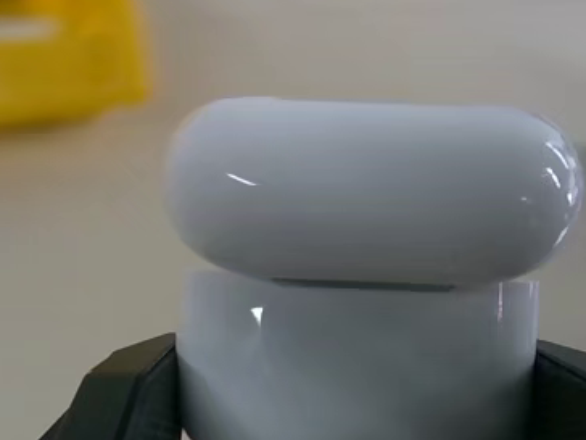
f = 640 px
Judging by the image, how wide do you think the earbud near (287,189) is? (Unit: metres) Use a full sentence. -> A grasp on the earbud near (287,189) requires a jaw opening of about 0.022 metres.
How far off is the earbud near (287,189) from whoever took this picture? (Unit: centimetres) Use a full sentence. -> The distance from the camera to the earbud near (287,189) is 7.3 centimetres.
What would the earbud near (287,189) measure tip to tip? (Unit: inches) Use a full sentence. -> The longest measurement of the earbud near (287,189) is around 1.9 inches.
